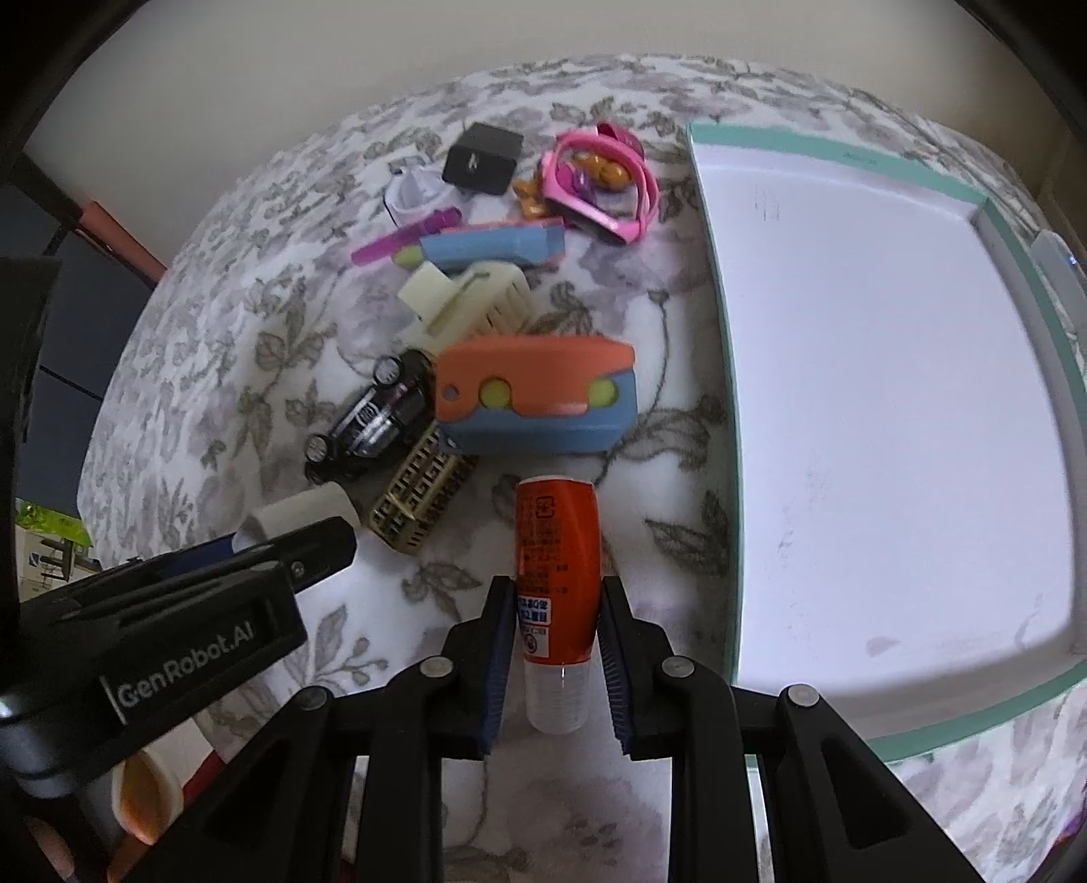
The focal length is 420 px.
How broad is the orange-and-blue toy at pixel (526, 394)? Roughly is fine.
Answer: about 0.04 m
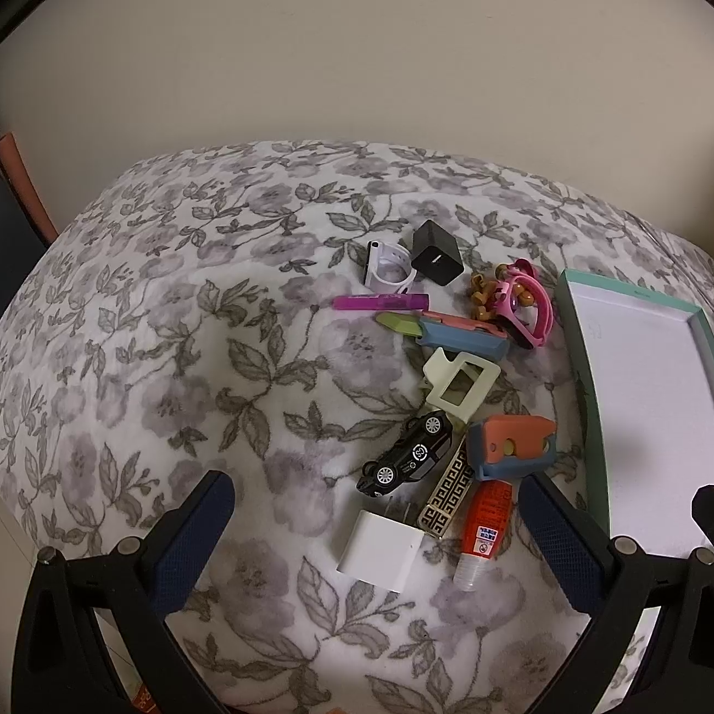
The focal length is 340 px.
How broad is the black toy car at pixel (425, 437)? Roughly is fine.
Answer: about 0.03 m
